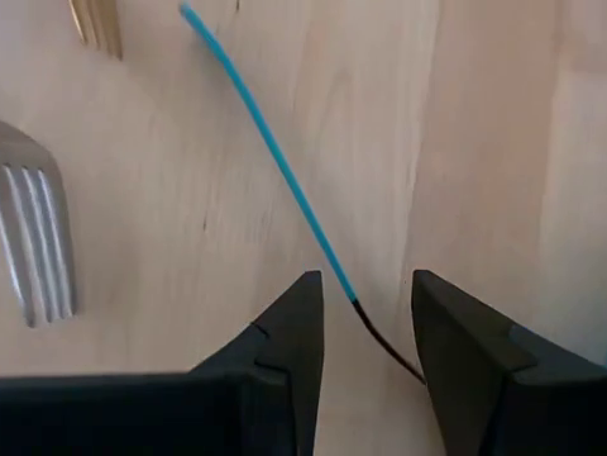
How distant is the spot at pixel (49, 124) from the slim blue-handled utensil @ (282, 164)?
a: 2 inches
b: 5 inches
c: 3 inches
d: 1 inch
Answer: c
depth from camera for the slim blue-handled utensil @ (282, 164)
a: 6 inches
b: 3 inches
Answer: a
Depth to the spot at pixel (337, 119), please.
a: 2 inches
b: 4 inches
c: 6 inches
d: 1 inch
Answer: c
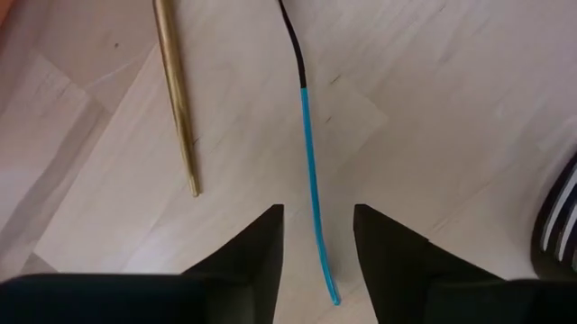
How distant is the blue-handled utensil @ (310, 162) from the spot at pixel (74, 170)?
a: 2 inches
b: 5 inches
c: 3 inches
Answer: b
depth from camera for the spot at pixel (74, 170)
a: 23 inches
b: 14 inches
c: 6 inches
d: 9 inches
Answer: c
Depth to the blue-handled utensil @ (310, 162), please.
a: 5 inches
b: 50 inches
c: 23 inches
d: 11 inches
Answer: a
